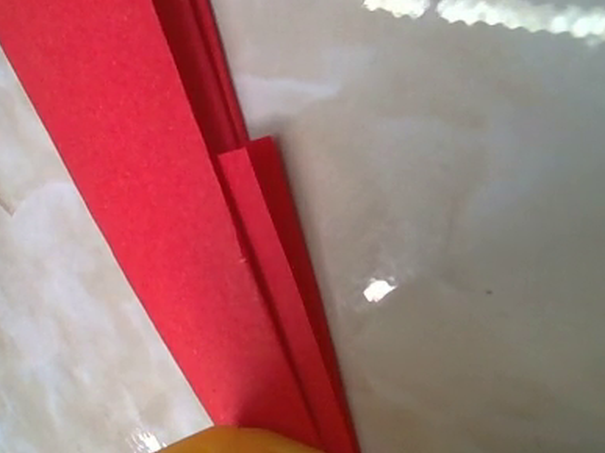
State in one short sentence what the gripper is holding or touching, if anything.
The rounded orange tip at the bottom edge appears to be touching or overlapping the folded red item.
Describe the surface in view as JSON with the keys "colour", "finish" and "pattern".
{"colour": "cream-beige", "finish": "glossy", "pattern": "marbled"}
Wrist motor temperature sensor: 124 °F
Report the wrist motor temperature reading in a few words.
124 °F
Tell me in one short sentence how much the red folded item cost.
I can't tell its price from the photo.
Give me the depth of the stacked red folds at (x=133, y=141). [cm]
8.6cm
